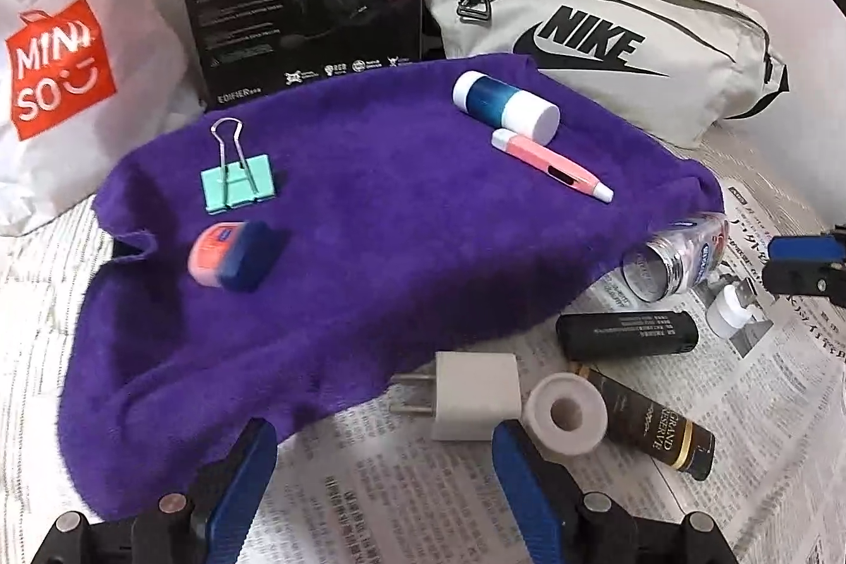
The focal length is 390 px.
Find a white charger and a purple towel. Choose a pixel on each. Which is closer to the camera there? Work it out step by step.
White charger: at (476, 387), depth ≈ 12.3 cm
Purple towel: at (427, 241), depth ≈ 18.7 cm
Depths: 12.3 < 18.7
Closer to the camera: white charger
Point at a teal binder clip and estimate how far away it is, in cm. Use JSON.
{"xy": [244, 182], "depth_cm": 20.5}
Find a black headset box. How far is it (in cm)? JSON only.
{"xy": [294, 24], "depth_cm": 25.6}
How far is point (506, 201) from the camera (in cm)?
20.4
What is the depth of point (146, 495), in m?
0.103
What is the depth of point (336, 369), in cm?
12.8
